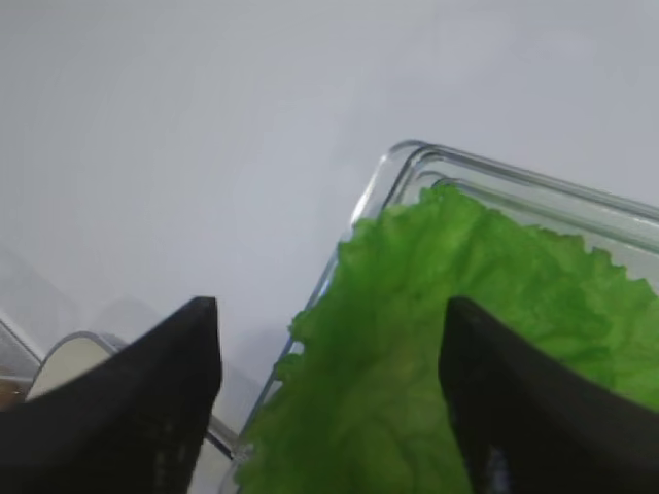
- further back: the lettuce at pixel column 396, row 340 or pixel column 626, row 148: Pixel column 626, row 148.
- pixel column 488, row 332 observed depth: 3.8 inches.
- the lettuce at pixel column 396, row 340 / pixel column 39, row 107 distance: 14.8 inches.
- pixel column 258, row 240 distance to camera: 10.3 inches.
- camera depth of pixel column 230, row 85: 12.0 inches.
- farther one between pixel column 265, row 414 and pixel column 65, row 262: Pixel column 65, row 262.
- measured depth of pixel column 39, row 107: 15.6 inches.
